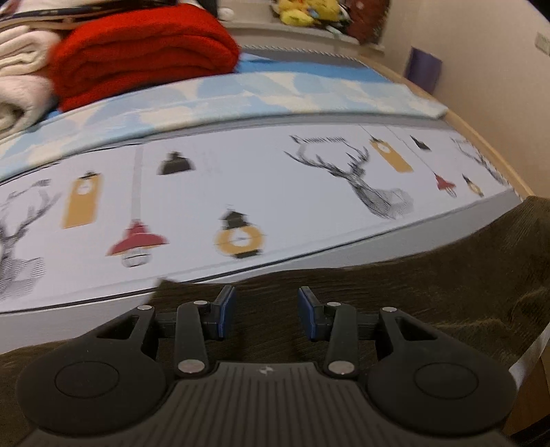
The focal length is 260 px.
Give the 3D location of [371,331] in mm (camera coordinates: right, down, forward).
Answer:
(40, 40, 89)

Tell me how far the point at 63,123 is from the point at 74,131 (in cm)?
10.1

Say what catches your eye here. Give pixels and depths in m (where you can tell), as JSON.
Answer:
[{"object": "folded red blanket", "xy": [144, 62], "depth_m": 0.529}, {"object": "deer", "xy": [373, 199], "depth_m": 0.404}, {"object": "pants", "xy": [429, 296]}]

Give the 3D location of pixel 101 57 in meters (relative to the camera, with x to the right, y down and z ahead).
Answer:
(-0.442, -0.455, 0.448)

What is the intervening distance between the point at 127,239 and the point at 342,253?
0.282m

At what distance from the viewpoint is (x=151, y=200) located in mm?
346

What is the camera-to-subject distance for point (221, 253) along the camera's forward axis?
0.304 m

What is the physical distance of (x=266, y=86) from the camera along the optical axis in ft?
2.135

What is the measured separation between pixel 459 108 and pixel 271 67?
107.5 centimetres

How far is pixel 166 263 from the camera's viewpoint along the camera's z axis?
0.933 feet

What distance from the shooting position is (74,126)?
46.8cm

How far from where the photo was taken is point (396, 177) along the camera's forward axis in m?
0.458

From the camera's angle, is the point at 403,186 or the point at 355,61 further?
the point at 355,61

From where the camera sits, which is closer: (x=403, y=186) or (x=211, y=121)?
(x=403, y=186)

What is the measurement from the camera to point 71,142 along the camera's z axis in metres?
0.416

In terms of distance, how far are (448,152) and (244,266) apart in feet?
2.271

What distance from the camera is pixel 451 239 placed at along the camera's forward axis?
368mm

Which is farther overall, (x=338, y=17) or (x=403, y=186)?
(x=338, y=17)
